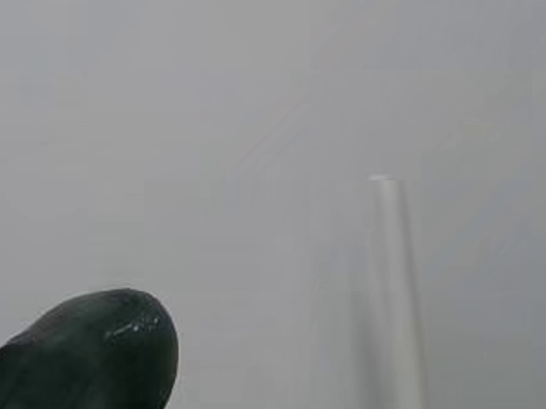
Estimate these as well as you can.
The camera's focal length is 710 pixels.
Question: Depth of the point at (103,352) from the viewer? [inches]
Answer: 3.1 inches.

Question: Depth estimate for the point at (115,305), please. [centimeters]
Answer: 8.7 centimeters.

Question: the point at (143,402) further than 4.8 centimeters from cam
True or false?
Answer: True.

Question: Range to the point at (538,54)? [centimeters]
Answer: 79.1 centimeters.

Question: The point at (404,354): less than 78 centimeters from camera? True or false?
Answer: True.

